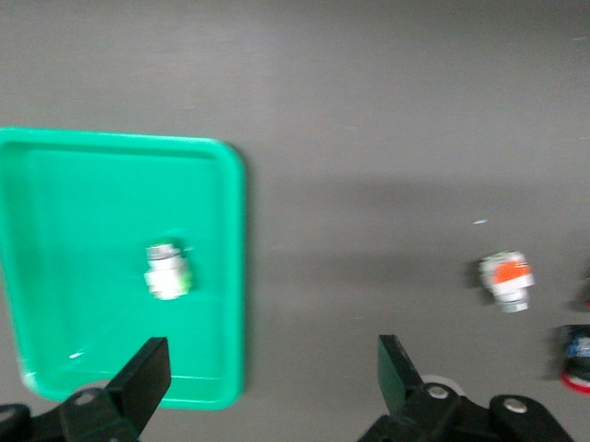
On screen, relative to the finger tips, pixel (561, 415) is lower.
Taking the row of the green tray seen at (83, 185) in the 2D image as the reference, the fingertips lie below it.
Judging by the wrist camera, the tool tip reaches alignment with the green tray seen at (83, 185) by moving up.
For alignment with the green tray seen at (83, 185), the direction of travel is left.
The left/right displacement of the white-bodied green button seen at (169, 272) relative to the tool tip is 12.8 cm left.
